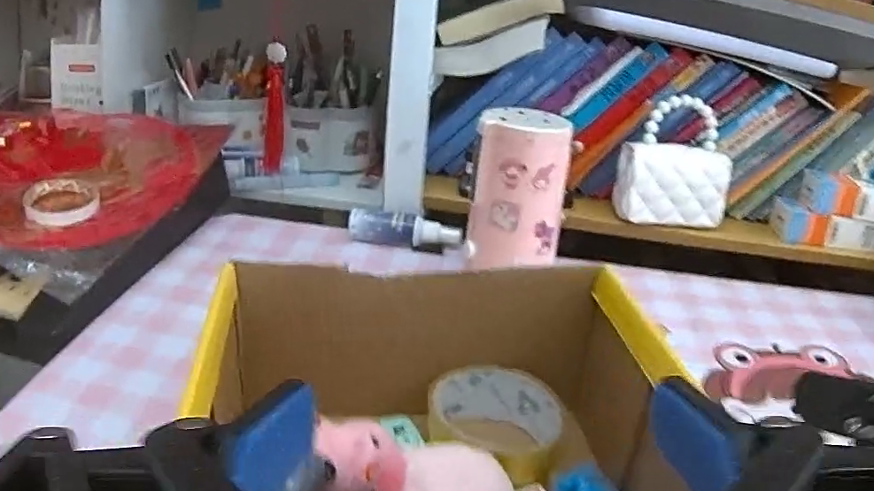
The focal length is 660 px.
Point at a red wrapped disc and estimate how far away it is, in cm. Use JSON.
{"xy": [145, 164], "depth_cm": 64.0}
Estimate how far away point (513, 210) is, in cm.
57.8
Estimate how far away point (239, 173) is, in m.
0.782
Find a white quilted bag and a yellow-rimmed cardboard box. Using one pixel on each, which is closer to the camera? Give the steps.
White quilted bag: at (671, 181), depth: about 69.5 cm
Yellow-rimmed cardboard box: at (397, 318), depth: about 40.2 cm
Comparison: 40.2 < 69.5
Answer: yellow-rimmed cardboard box
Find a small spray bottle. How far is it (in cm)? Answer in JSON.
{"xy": [397, 227], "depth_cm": 67.7}
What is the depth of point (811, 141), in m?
0.723
